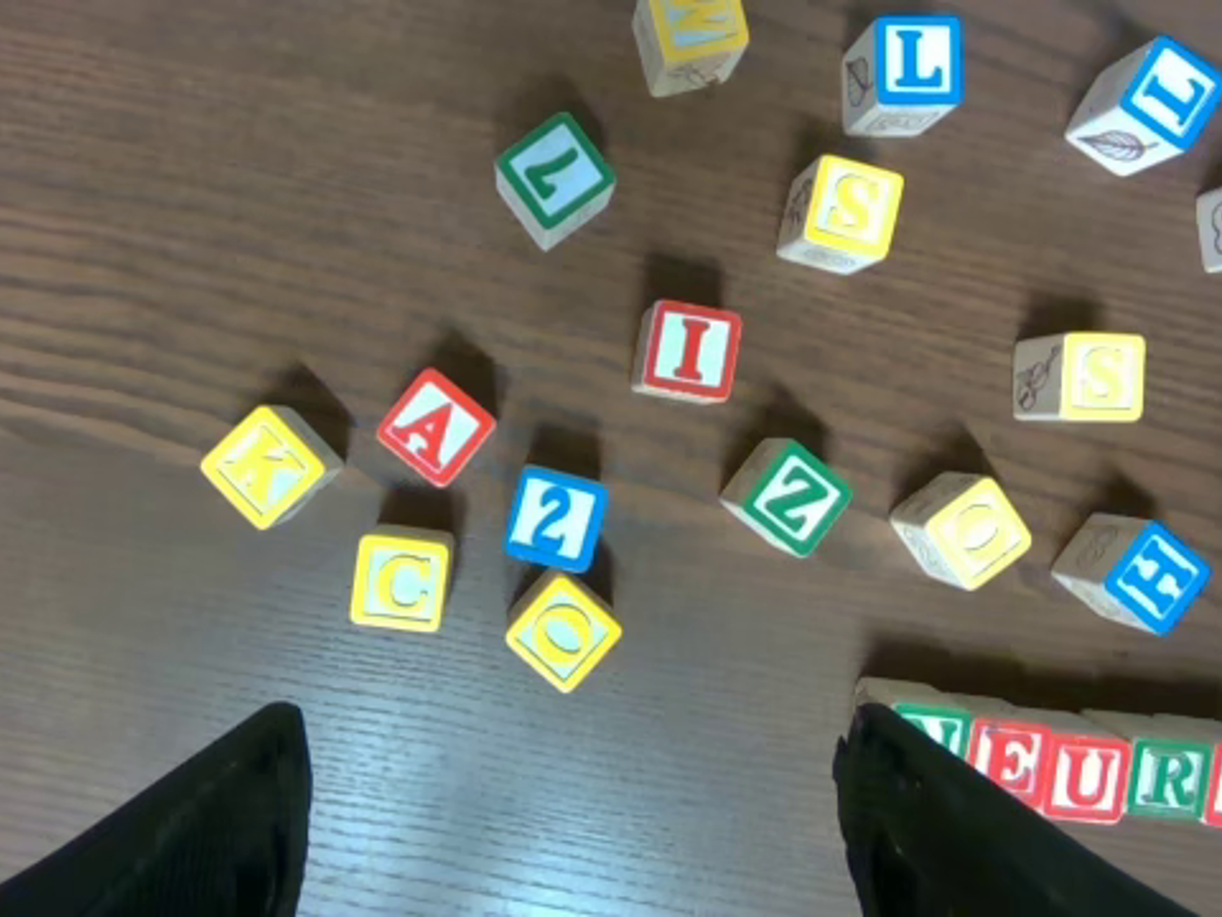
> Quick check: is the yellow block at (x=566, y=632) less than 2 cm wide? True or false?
false
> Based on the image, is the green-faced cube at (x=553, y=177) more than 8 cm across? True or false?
false
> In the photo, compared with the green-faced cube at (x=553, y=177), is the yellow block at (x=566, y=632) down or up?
down
